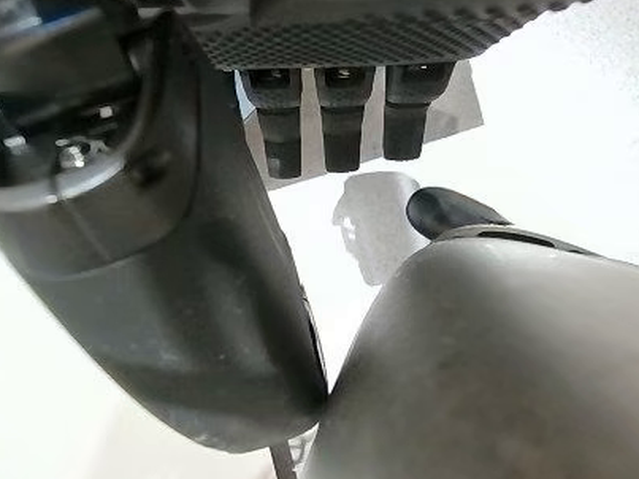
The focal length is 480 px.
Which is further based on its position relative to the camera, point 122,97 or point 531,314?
point 531,314

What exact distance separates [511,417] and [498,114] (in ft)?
2.198

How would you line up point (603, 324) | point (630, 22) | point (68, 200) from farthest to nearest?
1. point (630, 22)
2. point (603, 324)
3. point (68, 200)

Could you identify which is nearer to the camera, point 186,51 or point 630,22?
point 186,51

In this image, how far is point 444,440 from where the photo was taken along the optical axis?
0.206 feet

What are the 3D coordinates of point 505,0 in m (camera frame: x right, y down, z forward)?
(0.025, -0.032, 0.068)

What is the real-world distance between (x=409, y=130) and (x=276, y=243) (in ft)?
0.355

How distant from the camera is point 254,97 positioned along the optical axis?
0.148m

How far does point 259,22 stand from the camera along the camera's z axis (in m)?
0.067

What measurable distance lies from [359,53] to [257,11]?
32 millimetres

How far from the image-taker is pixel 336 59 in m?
0.093

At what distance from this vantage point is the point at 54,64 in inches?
1.96

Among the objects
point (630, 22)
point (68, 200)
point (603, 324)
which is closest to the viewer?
point (68, 200)

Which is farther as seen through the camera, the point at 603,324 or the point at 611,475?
the point at 603,324

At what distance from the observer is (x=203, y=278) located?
65mm

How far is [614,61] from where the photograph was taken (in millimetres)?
615

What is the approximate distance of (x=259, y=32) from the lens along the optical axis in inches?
2.90

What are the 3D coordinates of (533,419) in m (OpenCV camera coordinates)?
(0.027, 0.023, 0.061)

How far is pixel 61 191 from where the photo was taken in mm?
52

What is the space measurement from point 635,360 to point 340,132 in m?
0.125

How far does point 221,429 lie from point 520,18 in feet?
0.272

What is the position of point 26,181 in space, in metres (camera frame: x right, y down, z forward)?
(-0.032, -0.006, 0.053)

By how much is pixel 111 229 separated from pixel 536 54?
69.9 cm
